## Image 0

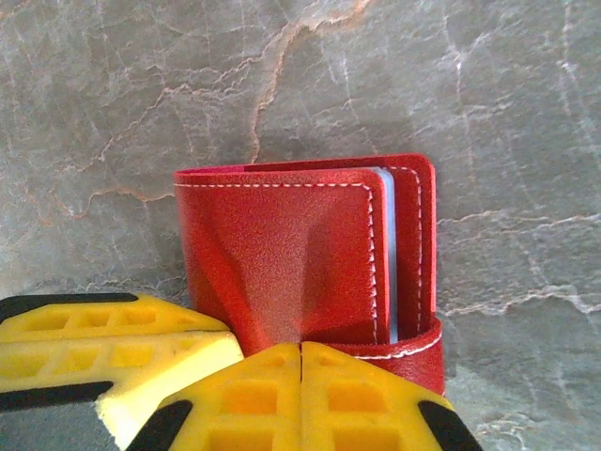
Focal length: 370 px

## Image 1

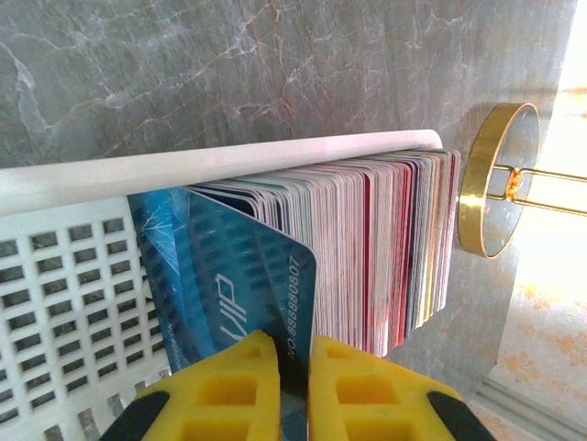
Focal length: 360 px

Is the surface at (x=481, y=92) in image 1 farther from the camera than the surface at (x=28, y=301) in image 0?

yes

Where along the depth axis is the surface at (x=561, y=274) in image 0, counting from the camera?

approximately 82 millimeters

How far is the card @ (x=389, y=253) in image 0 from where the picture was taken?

approximately 86 millimeters

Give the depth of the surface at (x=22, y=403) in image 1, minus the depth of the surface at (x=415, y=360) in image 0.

22 millimeters

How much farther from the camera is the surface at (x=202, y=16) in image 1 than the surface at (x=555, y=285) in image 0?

40 millimeters

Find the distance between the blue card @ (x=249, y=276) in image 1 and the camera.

approximately 87 millimeters

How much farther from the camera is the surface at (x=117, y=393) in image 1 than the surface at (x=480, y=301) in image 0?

39 millimeters

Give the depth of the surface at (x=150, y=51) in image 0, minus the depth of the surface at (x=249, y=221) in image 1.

50 millimeters

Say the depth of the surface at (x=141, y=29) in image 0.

approximately 132 millimeters

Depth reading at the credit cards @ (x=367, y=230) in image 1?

approximately 121 millimeters

